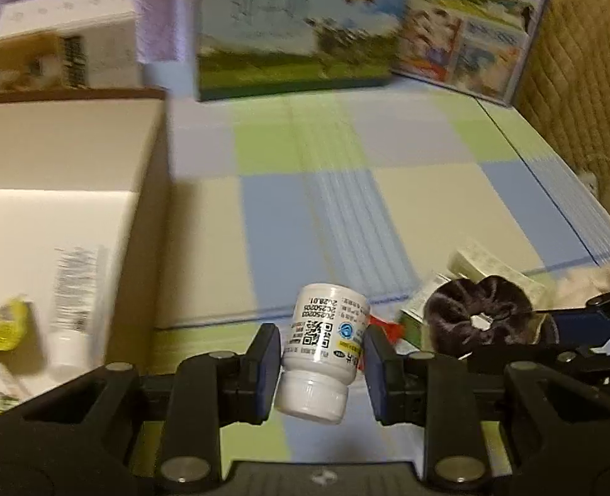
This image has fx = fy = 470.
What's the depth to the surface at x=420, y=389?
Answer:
9.9cm from the camera.
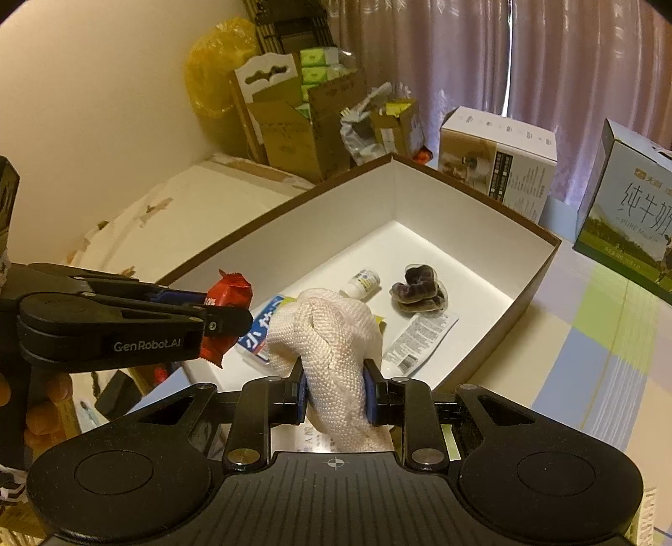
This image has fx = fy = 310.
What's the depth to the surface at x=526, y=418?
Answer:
6.5cm from the camera.
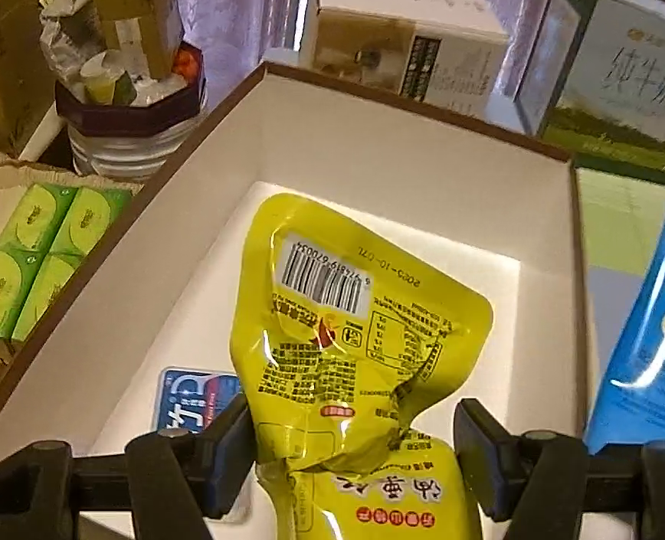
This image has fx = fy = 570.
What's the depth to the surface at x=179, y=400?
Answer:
29.5cm from the camera.
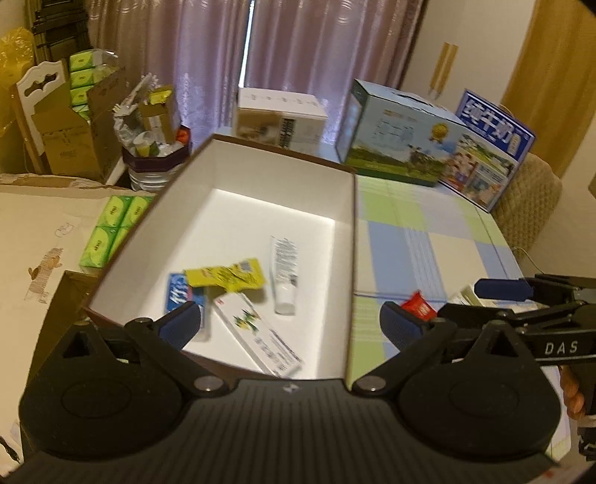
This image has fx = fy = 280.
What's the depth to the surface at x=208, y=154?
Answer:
41.6cm from the camera.
